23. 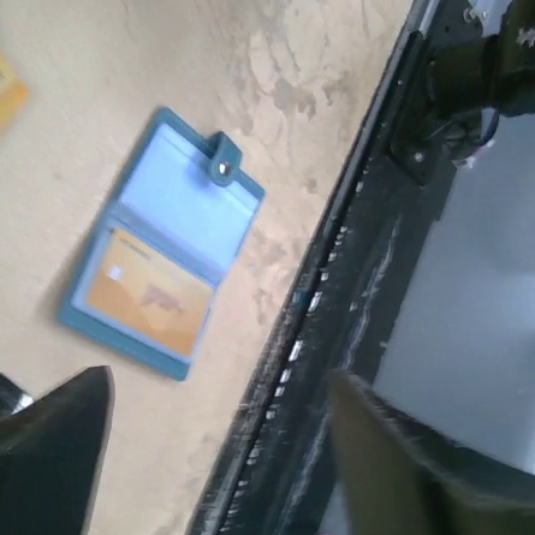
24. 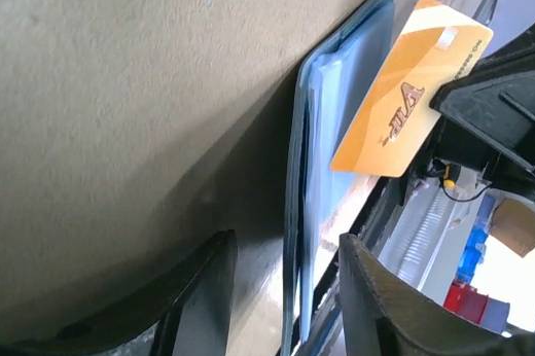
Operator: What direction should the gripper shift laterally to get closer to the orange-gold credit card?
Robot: right
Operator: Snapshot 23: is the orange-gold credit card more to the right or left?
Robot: left
